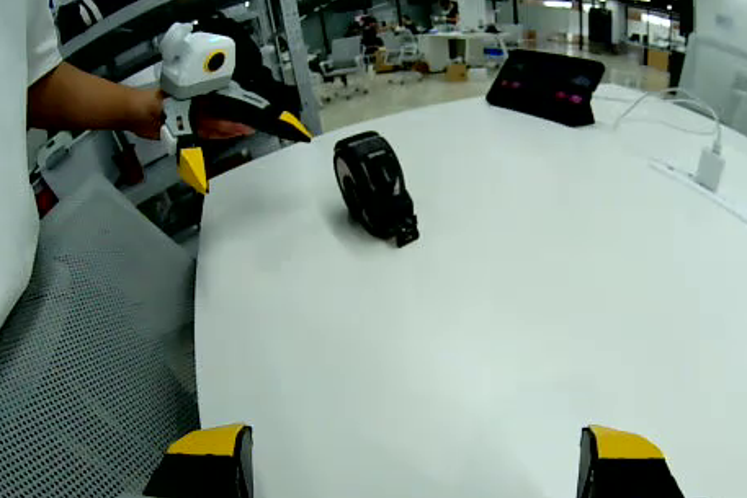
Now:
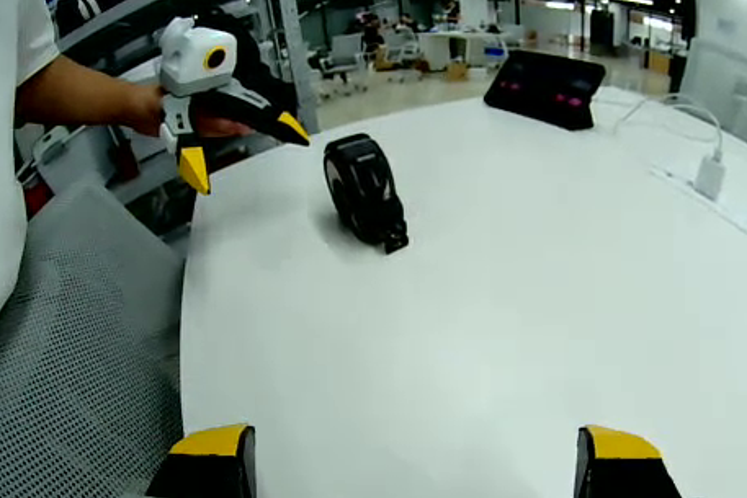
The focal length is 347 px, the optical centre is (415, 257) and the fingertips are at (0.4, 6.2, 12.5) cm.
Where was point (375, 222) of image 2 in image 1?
[385, 217]
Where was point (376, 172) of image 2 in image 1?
[387, 168]
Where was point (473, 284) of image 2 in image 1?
[481, 276]
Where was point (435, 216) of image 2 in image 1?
[442, 213]
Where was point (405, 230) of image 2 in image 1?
[415, 224]
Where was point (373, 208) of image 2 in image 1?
[383, 203]
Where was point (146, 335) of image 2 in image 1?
[160, 333]
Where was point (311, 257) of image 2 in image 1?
[320, 253]
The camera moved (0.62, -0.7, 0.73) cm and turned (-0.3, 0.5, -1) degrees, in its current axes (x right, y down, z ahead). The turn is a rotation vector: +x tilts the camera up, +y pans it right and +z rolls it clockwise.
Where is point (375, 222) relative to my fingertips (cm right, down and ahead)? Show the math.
Same point in image 1: (385, 217)
Lens distortion: small
Without the rotation = (385, 217) rotated by (0.3, -0.5, 1) degrees = (383, 215)
Shift in x = 383 - 375 = 8 px, too small to triangulate
Estimated depth ≈ 29.3 cm
Right of the camera = (x - centre x) × depth / focal length = (375 - 415) × 29.3 / 347 = -3.4 cm
Down from the camera = (y - centre y) × depth / focal length = (222 - 257) × 29.3 / 347 = -3.0 cm
From the fingertips = (right, down, depth) - fingertips = (-3.4, -3.0, 29.3) - (0.4, 6.2, 12.5) = (-3.8, -9.2, 16.8) cm
Between the fingers? no
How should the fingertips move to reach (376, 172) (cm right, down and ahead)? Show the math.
Same point in image 1: (387, 168)
Lens distortion: small
Without the rotation = (387, 168) rotated by (0.3, -0.5, 1) degrees = (385, 165)
Shift in x = 385 - 376 = 9 px, too small to triangulate
Estimated depth ≈ 28.4 cm
Right of the camera ≈ -3.3 cm
Down from the camera ≈ -7.2 cm
From the fingertips = (right, down, depth) - fingertips = (-3.3, -7.2, 28.4) - (0.4, 6.2, 12.5) = (-3.7, -13.4, 15.9) cm
Between the fingers? no
